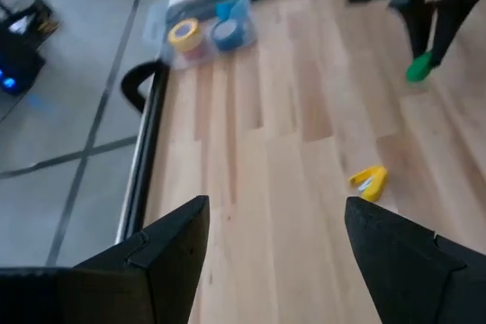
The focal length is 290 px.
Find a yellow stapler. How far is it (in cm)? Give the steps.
Location: (373, 176)
Edge pixels: (361, 191), (385, 168)
Size in pixels = √((385 - 361)² + (191 - 168)²) = 33 px
Real size ≈ 3.5 cm
Distance = focal length · real size / size in pixels = 290 · 3.5 / 33 = 30.8 cm
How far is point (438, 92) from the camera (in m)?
0.350
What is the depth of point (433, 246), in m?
0.068
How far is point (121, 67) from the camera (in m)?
2.451
